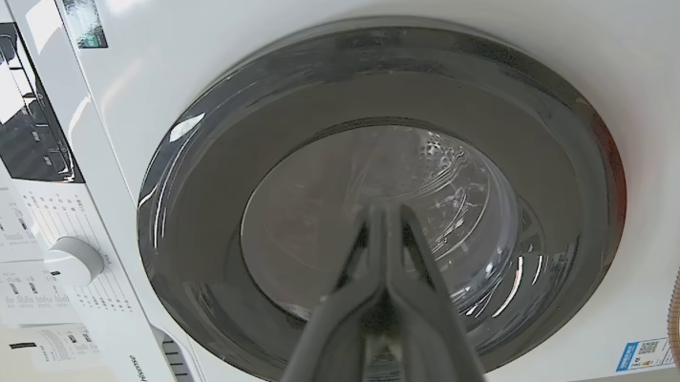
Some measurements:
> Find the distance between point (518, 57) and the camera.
The depth is 0.329 meters.
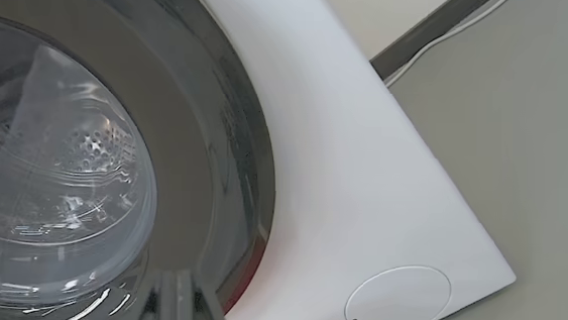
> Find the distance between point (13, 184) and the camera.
The depth is 0.412 meters.
